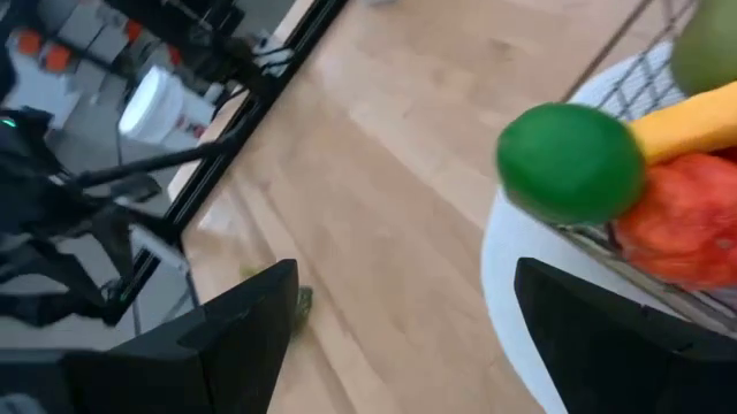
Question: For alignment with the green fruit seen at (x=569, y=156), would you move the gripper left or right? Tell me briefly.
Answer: Relative to my fingers, the green fruit seen at (x=569, y=156) is on my right.

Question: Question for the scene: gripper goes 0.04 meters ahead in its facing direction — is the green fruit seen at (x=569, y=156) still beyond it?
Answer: yes

